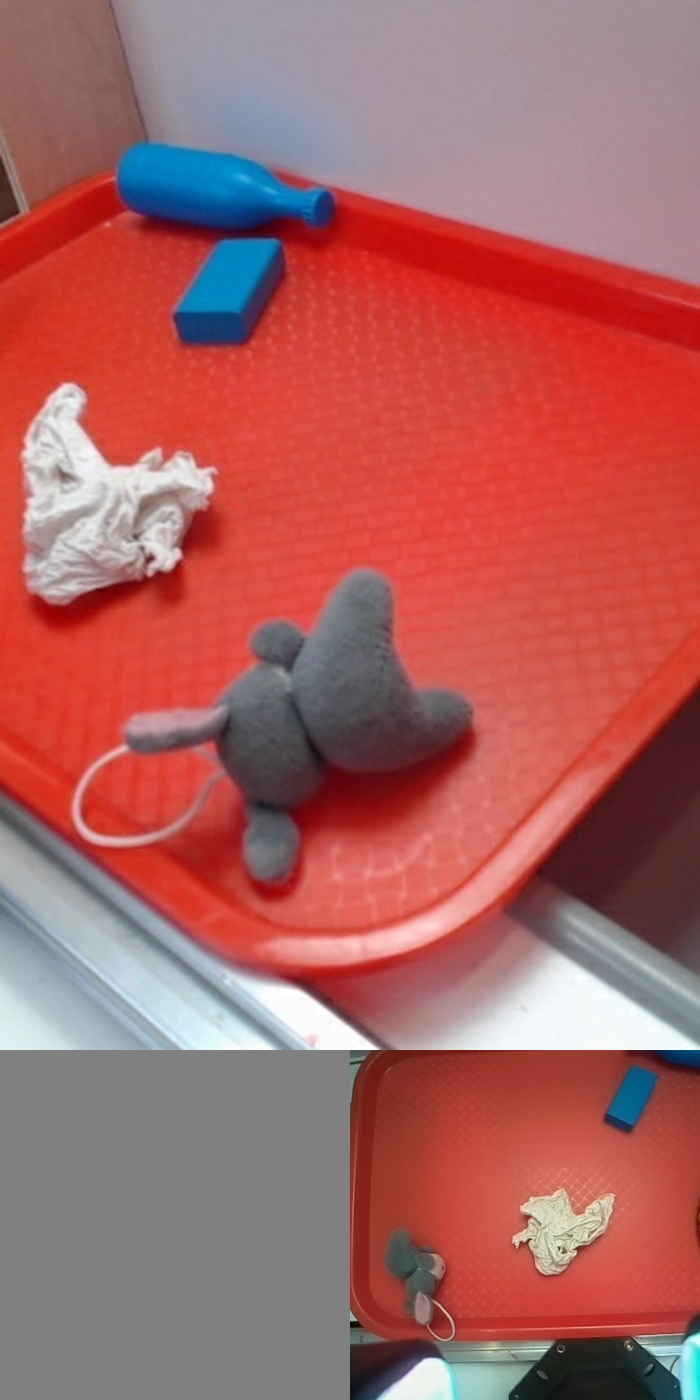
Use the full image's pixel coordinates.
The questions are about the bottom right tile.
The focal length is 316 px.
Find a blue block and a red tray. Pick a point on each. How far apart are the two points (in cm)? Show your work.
Blue block: at (631, 1098), depth ≈ 30.0 cm
Red tray: at (473, 1109), depth ≈ 30.6 cm
Difference in the image plane ≈ 15.5 cm
Depth difference = 30.6 - 30.0 = 0.6 cm
Straight-line distance = √(difference in the image plane² + depth difference²) = √(15.5² + 0.6²) = 15.5 cm
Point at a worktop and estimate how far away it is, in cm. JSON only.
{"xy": [483, 1393], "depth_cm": 28.5}
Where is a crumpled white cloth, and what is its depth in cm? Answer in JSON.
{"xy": [562, 1230], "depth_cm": 27.5}
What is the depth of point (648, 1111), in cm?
31.1
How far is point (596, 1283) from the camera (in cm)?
29.7
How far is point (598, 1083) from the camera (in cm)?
31.2
